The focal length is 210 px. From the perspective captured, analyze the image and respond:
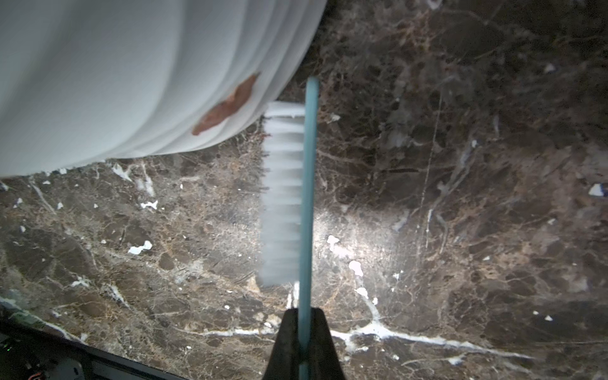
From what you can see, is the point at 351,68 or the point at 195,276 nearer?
the point at 351,68

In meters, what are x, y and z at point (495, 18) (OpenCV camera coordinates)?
(0.101, -0.086, 0.111)

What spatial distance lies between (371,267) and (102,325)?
29.3 cm

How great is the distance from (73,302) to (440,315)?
0.361m

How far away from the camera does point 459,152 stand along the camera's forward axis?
0.128 meters

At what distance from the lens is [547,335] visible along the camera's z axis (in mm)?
141

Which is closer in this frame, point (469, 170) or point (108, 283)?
point (469, 170)

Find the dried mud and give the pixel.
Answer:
(226, 108)

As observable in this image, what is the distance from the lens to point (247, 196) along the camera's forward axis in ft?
0.532

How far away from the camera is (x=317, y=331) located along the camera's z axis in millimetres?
77

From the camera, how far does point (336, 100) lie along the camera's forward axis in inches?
5.32

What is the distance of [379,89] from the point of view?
0.129m

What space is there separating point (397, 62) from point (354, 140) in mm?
47

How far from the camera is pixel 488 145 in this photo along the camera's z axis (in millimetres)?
124

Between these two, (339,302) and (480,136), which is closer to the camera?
(480,136)

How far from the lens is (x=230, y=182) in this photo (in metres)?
0.162

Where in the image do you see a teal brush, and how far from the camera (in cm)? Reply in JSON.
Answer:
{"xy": [309, 197], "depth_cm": 7.4}

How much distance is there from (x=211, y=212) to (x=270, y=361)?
127 millimetres

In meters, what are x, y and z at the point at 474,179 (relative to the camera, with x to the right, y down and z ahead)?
(0.106, -0.009, 0.129)
